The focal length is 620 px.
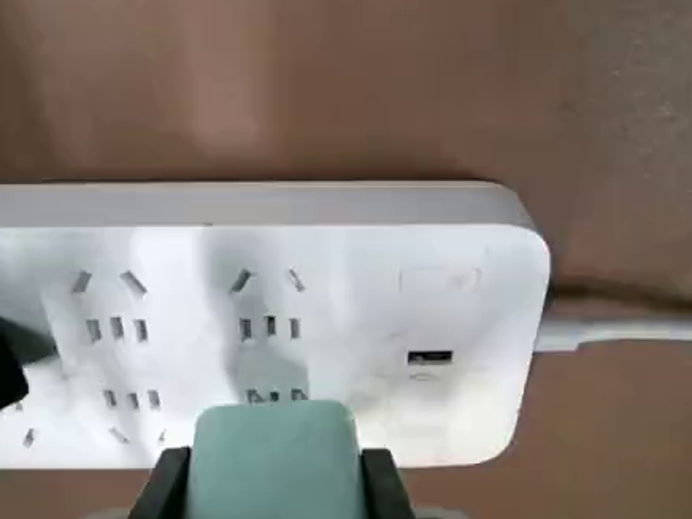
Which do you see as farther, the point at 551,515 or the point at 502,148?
the point at 551,515

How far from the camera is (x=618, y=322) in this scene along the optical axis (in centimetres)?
19.0

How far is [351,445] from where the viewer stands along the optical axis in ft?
0.465

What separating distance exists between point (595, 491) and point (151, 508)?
0.199 metres

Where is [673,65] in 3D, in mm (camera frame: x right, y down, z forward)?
(85, -50, 162)

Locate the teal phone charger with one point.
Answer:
(270, 500)

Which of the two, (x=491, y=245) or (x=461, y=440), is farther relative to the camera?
(x=461, y=440)

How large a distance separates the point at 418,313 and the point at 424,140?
0.154 ft

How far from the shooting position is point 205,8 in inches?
5.75

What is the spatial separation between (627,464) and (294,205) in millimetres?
179

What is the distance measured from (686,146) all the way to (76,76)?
0.165 meters

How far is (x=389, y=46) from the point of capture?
0.154m

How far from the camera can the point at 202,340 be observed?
163 mm

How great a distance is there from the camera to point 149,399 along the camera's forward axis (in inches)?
6.81

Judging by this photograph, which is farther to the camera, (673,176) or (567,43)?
(673,176)

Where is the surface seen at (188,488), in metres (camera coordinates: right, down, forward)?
(-0.035, 0.050, 0.132)

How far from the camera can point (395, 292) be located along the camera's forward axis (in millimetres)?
159

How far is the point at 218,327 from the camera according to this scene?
161mm
